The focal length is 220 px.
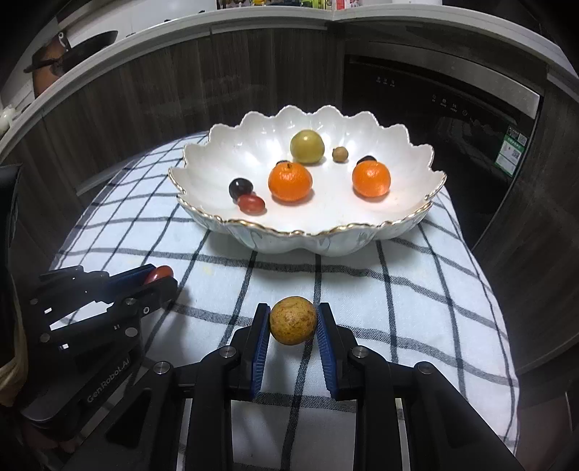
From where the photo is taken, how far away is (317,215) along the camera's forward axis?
22.5cm

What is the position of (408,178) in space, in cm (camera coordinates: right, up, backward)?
(13.4, 8.2, -22.2)

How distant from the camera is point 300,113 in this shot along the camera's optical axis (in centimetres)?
30.9

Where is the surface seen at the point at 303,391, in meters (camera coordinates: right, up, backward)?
(0.008, -0.093, -0.125)

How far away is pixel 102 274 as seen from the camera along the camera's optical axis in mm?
114

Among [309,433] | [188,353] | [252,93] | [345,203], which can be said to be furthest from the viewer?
[252,93]

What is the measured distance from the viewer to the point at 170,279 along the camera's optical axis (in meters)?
0.145

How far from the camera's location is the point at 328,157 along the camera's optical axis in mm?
308

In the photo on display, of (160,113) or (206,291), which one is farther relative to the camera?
(160,113)

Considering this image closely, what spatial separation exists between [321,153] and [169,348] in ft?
0.940

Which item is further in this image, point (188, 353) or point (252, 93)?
point (252, 93)

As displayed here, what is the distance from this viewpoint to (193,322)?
161 mm

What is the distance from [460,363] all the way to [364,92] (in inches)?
27.44

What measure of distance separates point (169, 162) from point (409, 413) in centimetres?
45.7

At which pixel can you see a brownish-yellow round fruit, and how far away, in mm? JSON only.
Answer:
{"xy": [293, 320], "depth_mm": 108}

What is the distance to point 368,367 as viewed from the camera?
6.7 centimetres

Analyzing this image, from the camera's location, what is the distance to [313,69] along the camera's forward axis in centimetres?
55.5

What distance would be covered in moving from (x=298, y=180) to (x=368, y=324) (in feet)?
0.499
